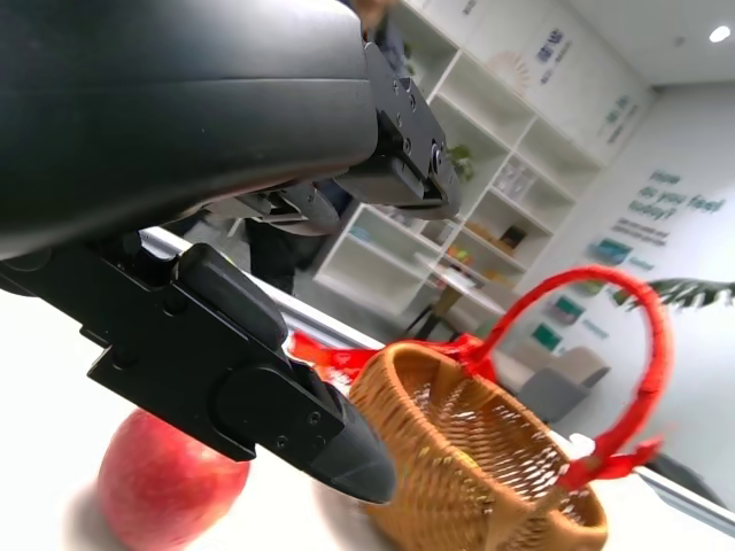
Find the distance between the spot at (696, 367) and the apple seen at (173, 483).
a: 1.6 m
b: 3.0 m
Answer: b
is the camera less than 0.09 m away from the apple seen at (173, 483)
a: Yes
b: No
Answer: b
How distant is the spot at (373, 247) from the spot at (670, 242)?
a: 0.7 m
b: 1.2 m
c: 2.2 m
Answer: c
